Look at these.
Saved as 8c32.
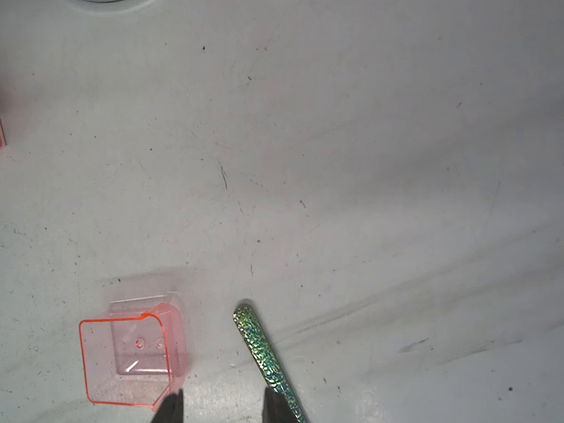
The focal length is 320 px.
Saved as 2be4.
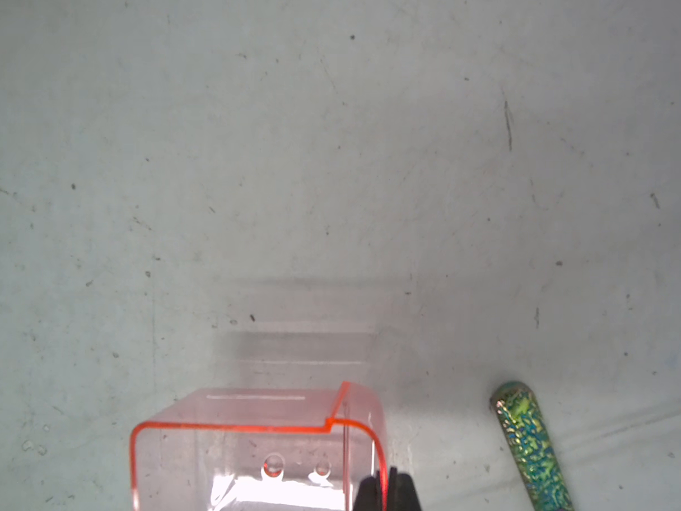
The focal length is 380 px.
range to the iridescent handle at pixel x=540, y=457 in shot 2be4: 11.5cm
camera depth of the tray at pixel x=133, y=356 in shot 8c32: 20.7cm
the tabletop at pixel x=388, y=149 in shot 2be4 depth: 12.1cm
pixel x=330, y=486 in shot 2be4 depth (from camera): 12.7cm
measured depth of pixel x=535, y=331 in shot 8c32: 20.0cm
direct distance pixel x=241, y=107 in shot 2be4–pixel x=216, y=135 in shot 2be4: 1.2cm
